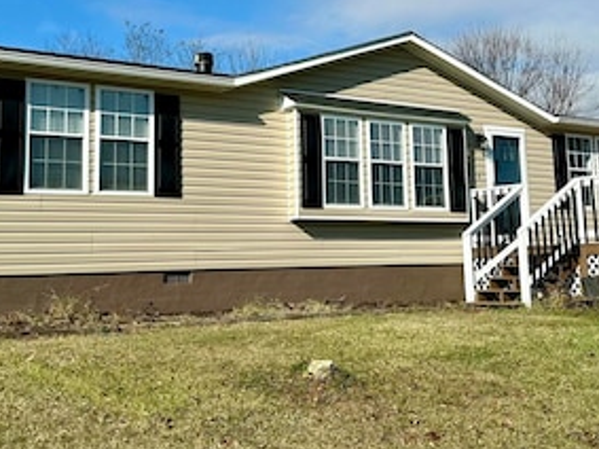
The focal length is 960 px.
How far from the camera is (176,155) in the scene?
13.4 m

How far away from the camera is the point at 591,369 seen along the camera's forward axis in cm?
814

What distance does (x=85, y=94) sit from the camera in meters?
12.5

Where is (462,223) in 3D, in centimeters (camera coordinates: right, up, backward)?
(276, 2, -1623)

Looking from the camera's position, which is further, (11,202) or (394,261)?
(394,261)

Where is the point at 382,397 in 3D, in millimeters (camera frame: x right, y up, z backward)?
(604, -1238, -7108)

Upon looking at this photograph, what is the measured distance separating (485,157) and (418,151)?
1.80 m

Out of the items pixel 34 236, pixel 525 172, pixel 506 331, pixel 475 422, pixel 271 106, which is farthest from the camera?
pixel 525 172

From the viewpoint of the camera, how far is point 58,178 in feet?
40.7

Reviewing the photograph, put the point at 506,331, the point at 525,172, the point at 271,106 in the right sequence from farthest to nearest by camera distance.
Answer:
1. the point at 525,172
2. the point at 271,106
3. the point at 506,331

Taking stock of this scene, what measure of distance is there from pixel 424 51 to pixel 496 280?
4061 mm

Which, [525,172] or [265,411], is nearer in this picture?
[265,411]

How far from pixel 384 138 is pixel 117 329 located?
5802 mm

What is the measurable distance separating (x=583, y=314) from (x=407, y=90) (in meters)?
5.36

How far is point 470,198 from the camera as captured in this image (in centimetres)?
1636

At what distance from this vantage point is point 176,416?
261 inches

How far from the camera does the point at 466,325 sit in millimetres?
11087

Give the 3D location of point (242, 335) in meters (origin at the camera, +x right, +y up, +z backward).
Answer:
(-0.59, -1.15, -10.33)

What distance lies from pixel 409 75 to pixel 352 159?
2095 mm

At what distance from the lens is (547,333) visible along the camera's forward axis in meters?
10.2

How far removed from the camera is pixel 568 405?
6.91 meters

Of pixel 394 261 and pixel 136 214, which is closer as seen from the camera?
pixel 136 214

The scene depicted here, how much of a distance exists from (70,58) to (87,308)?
318cm
